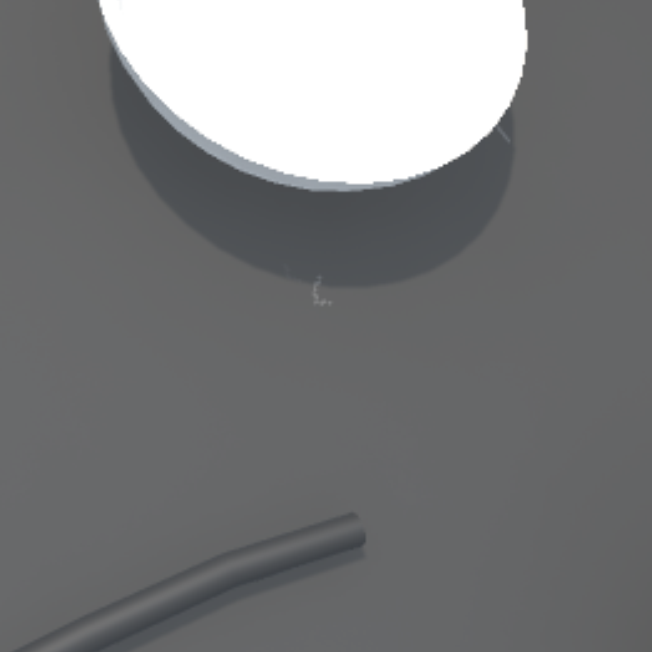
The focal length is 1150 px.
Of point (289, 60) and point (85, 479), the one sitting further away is point (289, 60).
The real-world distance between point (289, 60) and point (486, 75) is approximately 37 millimetres.
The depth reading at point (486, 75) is 218 millimetres.
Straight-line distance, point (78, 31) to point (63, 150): 26 millimetres.
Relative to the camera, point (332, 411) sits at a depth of 200 millimetres.
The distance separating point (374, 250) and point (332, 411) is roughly 34 millimetres.
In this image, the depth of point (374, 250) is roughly 215 millimetres.
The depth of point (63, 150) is 203 millimetres.
